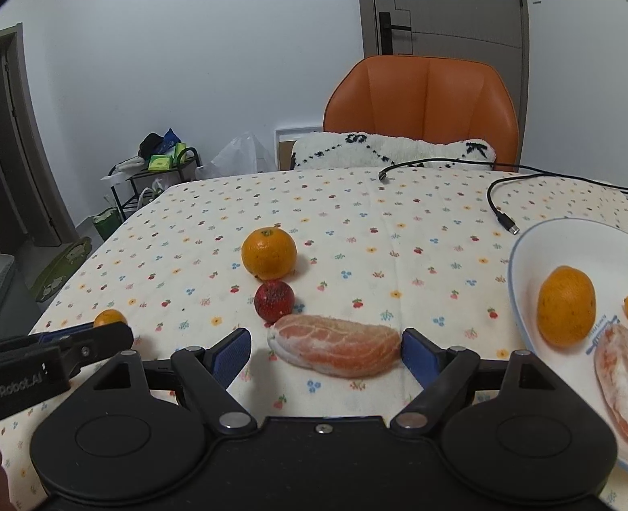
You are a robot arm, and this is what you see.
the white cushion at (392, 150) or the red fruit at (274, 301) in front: The red fruit
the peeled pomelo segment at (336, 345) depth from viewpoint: 13.7 cm
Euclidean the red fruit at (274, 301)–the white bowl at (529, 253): 16.3 cm
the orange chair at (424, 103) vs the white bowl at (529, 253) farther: The orange chair
